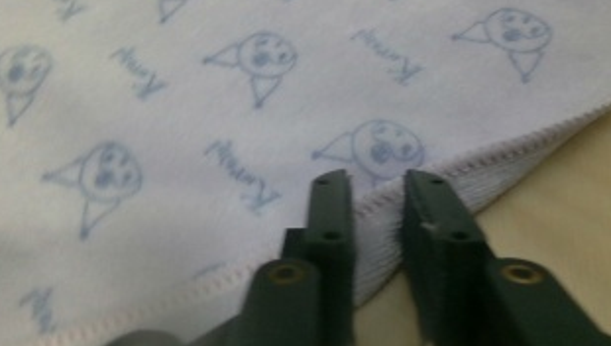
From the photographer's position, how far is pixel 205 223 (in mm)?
118

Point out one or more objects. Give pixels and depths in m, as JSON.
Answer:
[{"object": "thick hem", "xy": [515, 148], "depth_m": 0.106}]

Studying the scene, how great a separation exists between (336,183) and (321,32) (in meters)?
0.078

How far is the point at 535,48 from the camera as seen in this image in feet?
0.440

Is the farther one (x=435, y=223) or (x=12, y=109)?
(x=12, y=109)

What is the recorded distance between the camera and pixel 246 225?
116 millimetres

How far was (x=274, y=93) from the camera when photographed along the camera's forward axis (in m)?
0.141

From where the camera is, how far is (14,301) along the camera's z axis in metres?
0.113

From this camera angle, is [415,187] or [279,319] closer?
[279,319]

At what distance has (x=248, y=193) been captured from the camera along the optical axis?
0.397 ft

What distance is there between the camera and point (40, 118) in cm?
15.3

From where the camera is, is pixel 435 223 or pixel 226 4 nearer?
pixel 435 223

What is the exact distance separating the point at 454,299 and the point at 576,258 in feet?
0.212

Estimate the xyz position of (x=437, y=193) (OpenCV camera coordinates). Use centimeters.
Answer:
(2.7, 0.4, 8.6)

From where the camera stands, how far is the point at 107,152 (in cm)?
13.8

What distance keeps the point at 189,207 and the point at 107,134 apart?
0.142ft

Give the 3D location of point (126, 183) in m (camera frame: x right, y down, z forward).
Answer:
(-0.052, 0.003, 0.129)

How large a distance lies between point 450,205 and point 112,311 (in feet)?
0.271
